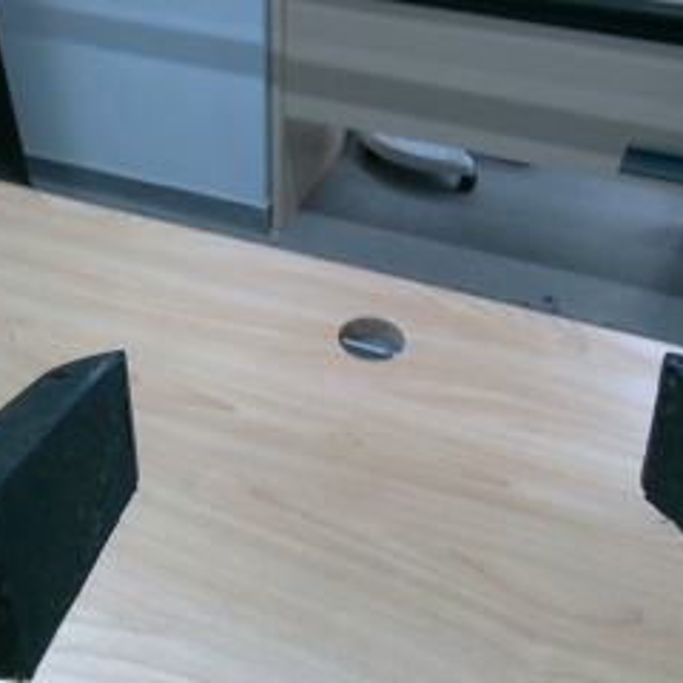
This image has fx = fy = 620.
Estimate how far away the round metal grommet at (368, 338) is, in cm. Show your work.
Real span ≈ 4.7 cm
Edge pixels: (340, 338), (402, 338)
Span in pixels = 402 − 340 = 62 px
Depth = focal length × real span / span in pixels = 620 × 4.7 / 62 = 47.0 cm
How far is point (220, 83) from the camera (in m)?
1.490
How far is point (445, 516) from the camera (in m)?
0.350
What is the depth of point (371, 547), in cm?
33.3
